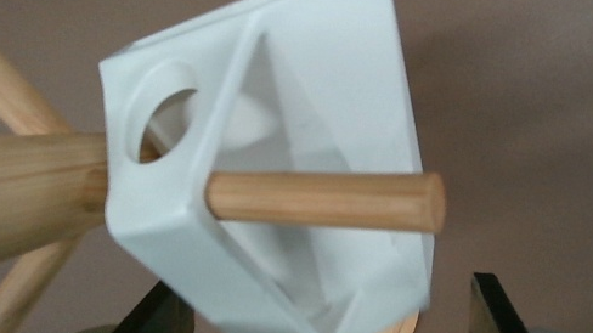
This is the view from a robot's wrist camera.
1. In the left-right direction, how far is the post from the fingers? Roughly is fine. Say it as you would aloud.
Left: five centimetres
2. The cup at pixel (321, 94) closer than 5.5 centimetres to the fingertips? Return a boolean.
False
3. distance from fingertips to the round peg? Roughly is fine. Say it as you would aloud.
Ten centimetres
4. How far back from the lens is the post? Roughly is fine. Say it as you would aloud.
Nine centimetres
5. In the gripper frame, how far must I translate up or down so I'm aligned with the post? Roughly is fine. Say it as you would aloud.
Up: six centimetres
